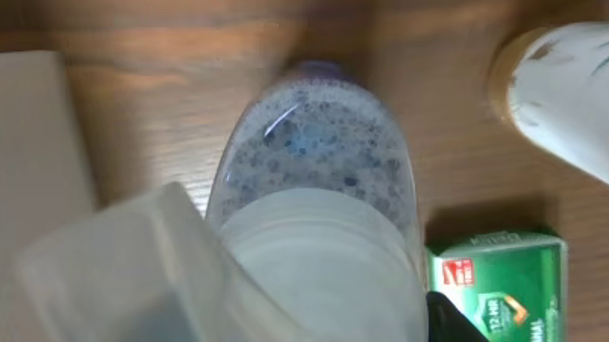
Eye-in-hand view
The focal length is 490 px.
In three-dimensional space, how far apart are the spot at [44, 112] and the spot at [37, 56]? 2.3 centimeters
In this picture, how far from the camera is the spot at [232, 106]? 21.8 centimeters
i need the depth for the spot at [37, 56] 19.8 centimeters
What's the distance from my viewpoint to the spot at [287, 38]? 21.0 centimeters
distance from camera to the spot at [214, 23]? 20.9 centimeters
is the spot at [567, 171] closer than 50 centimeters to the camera Yep
